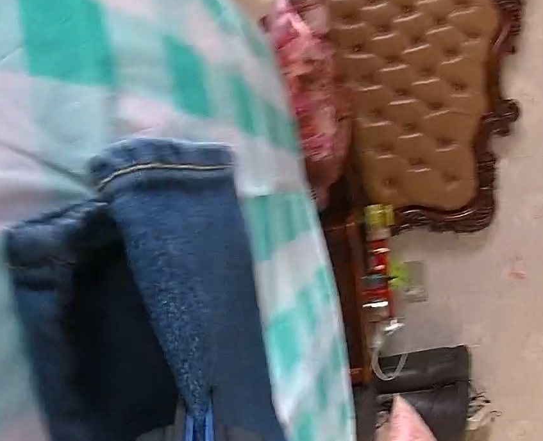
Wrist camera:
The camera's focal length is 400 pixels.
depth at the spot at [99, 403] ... 11.1 cm.
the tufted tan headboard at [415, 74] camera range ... 138.7 cm.
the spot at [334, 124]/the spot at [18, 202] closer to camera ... The spot at [18, 202].
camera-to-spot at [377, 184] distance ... 149.0 cm.
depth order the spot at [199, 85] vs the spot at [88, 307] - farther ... The spot at [199, 85].
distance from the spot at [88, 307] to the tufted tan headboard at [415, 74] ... 154.2 cm.
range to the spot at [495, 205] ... 139.6 cm.
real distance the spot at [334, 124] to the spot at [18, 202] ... 104.2 cm.
